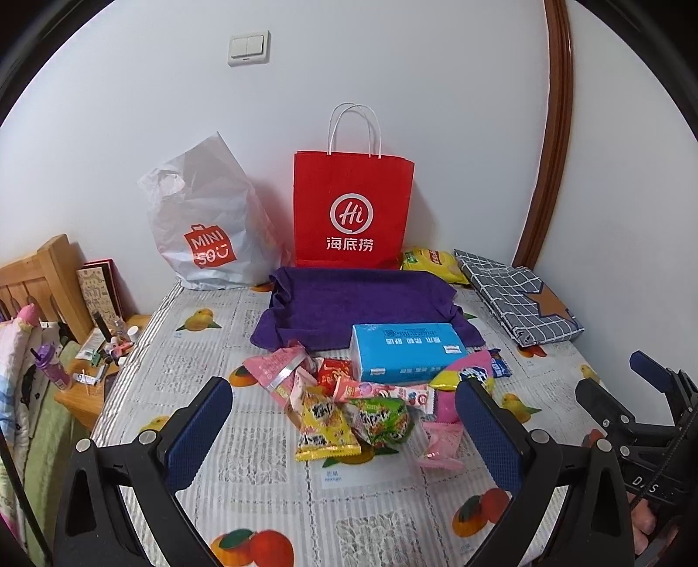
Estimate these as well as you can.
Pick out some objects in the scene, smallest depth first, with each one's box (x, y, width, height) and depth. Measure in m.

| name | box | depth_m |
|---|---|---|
| pink snack package | [417, 422, 47, 49] | 0.239 |
| yellow snack bag | [295, 387, 67, 74] | 0.245 |
| green snack bag | [345, 397, 69, 50] | 0.259 |
| pink snack package | [435, 391, 25, 33] | 0.290 |
| yellow snack bag | [429, 369, 66, 27] | 0.299 |
| pink snack package | [333, 377, 102, 38] | 0.301 |
| pink snack package | [289, 366, 28, 49] | 0.312 |
| pink snack package | [243, 343, 73, 65] | 0.313 |
| pink snack package | [444, 350, 49, 26] | 0.317 |
| blue box | [350, 323, 118, 61] | 0.329 |
| red snack package | [317, 358, 35, 41] | 0.336 |
| white plastic bag | [137, 133, 144, 157] | 0.417 |
| purple towel | [250, 267, 235, 84] | 0.493 |
| folded checkered cloth | [454, 249, 130, 98] | 0.498 |
| red paper bag | [294, 105, 120, 163] | 0.499 |
| yellow snack bag | [401, 248, 68, 37] | 0.620 |

